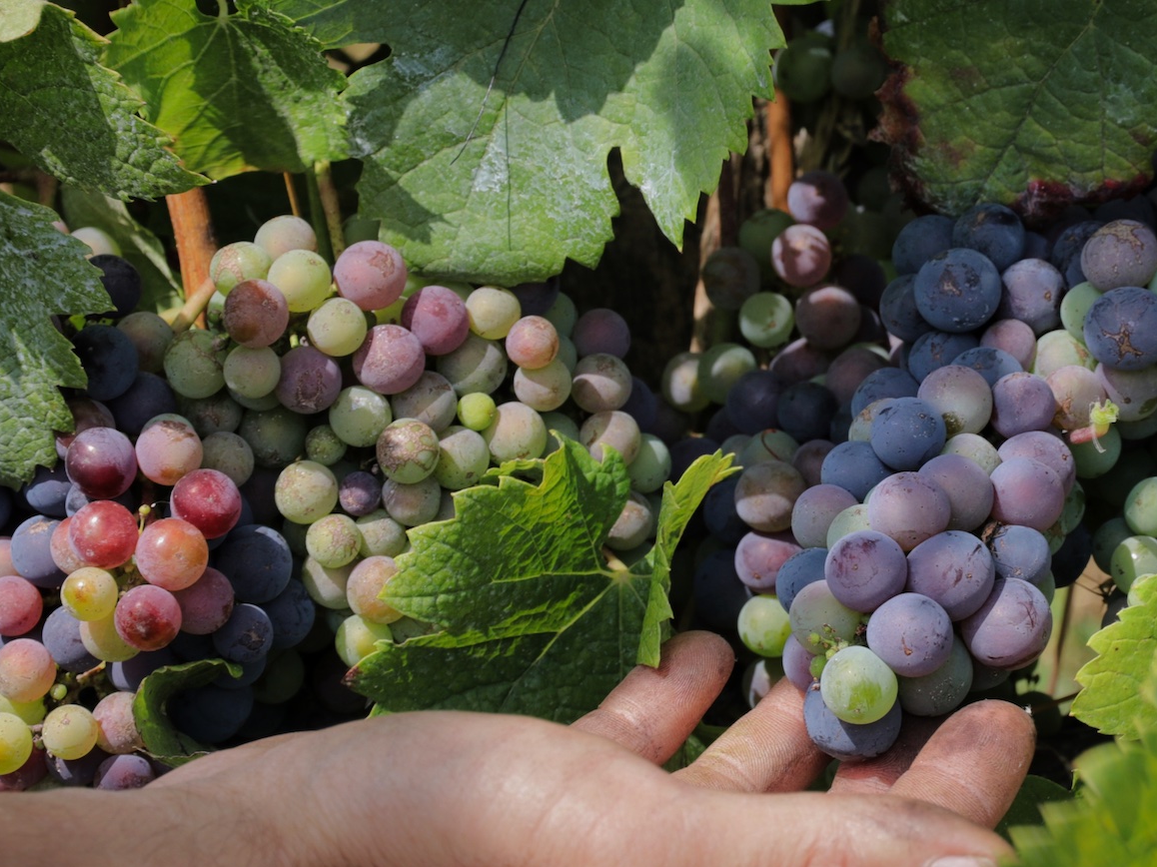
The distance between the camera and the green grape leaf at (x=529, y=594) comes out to 26.4 cm.
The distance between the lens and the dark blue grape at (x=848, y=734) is 24.2 cm.
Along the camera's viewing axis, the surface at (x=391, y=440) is 26.1 cm out.
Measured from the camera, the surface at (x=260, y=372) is 25.7 cm away.
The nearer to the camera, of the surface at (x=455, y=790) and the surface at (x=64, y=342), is the surface at (x=455, y=790).
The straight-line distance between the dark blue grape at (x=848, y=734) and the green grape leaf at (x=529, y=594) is 5.8 cm.
